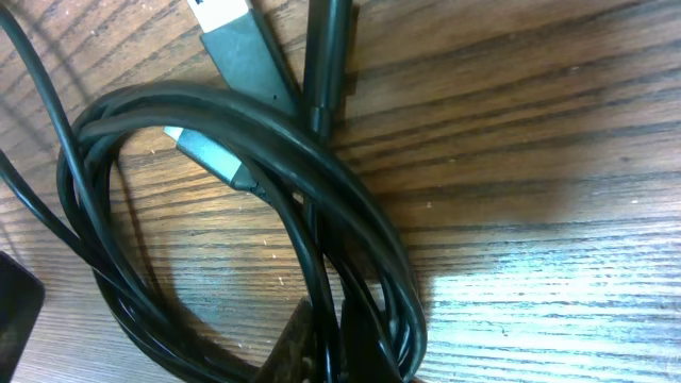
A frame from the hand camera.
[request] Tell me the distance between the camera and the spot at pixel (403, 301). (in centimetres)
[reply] 8.8
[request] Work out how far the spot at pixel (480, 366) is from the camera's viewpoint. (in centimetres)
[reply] 10.1
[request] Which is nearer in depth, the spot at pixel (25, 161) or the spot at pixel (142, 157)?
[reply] spot at pixel (142, 157)
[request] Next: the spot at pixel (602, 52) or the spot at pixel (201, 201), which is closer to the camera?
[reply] spot at pixel (602, 52)
